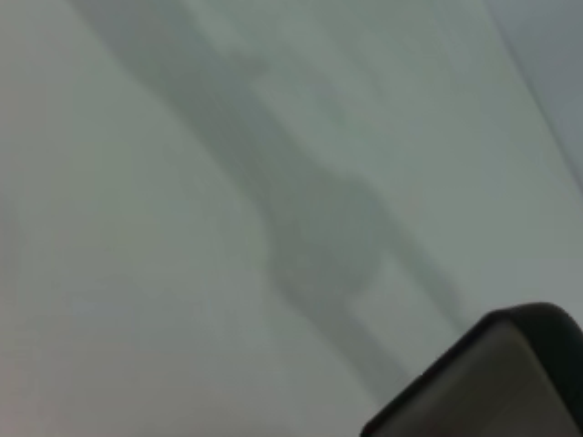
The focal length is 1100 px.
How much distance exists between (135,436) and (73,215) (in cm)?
5.9

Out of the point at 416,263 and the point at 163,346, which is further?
the point at 416,263

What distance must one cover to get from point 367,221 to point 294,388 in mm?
104

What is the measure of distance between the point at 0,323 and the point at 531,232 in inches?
12.77

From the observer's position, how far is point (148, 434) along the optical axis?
0.806 feet

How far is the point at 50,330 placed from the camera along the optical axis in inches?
9.56

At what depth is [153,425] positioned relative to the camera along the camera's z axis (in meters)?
0.248

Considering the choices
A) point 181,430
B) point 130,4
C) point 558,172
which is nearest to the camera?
point 181,430

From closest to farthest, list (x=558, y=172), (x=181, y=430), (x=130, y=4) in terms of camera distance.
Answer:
(x=181, y=430) < (x=130, y=4) < (x=558, y=172)

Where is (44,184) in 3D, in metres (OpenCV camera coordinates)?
(-0.060, -0.008, 0.270)

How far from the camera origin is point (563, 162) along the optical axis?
616 mm

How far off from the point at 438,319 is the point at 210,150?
4.09 inches

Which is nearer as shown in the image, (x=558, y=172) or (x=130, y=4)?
(x=130, y=4)

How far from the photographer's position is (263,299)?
30.8 cm

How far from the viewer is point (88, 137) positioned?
295 mm

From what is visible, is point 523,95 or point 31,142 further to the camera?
point 523,95

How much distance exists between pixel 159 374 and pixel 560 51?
1.446ft

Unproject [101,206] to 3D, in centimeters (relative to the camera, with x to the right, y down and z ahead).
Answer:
(-4.8, -0.3, 28.1)

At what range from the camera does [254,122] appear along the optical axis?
0.368m

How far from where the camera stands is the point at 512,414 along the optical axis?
0.226 meters

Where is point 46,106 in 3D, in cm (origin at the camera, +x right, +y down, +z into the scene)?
(-6.4, -2.9, 28.9)

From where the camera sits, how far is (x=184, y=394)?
0.262 m

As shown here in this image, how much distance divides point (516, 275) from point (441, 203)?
4.8 centimetres
